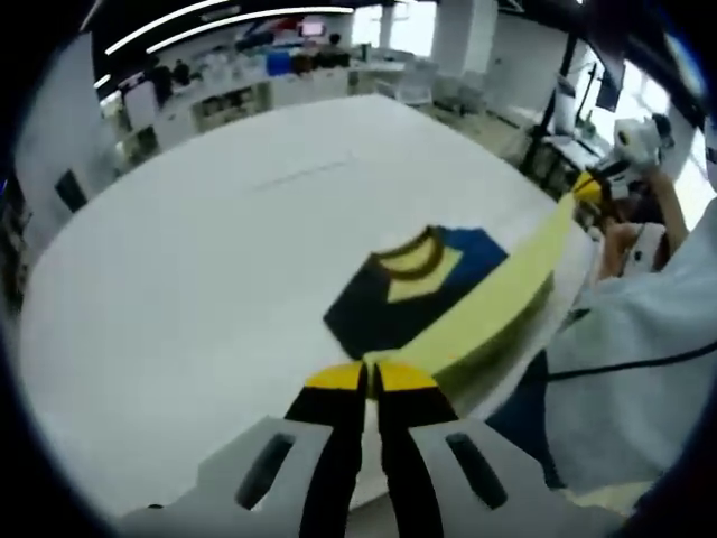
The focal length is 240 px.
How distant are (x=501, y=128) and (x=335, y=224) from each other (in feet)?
14.323

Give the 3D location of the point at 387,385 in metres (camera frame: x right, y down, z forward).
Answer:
(0.008, 0.050, 0.089)

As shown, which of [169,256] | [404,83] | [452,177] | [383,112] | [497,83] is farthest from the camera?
[497,83]

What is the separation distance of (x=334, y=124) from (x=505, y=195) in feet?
1.876

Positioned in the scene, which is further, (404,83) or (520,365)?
(404,83)

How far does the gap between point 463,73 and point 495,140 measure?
3.672 ft

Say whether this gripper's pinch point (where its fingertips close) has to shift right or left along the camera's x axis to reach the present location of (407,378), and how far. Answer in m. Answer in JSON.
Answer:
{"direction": "right", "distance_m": 0.020}

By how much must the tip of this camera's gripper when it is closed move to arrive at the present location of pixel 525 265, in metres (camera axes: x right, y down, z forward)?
(0.154, -0.049, 0.067)

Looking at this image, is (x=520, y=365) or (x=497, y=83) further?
(x=497, y=83)

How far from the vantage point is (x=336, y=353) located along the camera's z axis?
0.273m

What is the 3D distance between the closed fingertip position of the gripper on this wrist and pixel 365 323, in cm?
17.7

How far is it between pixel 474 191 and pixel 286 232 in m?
0.427

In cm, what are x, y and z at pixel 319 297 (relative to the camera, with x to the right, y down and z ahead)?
(-6.5, 4.7, 31.9)

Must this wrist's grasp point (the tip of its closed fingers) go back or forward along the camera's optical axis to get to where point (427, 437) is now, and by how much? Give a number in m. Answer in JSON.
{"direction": "back", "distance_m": 0.072}

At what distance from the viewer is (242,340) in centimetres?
27.1

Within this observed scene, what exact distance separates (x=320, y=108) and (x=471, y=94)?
9.459ft

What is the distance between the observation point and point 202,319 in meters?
0.279

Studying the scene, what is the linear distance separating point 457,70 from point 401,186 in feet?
13.152

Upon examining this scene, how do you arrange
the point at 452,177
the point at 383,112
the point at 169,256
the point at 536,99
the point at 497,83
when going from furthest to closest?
the point at 497,83 > the point at 536,99 > the point at 383,112 > the point at 452,177 > the point at 169,256

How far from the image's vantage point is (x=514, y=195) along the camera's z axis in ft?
1.710

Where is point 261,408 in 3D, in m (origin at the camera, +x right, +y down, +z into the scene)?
(-0.124, 0.171, 0.222)

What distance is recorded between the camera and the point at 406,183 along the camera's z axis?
49.7 centimetres

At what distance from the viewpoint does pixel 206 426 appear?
19.1cm

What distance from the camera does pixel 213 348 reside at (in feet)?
0.844

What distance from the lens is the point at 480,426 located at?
0.055 metres

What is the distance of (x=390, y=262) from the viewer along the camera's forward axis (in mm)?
360

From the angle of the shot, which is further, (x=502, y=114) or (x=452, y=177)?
(x=502, y=114)
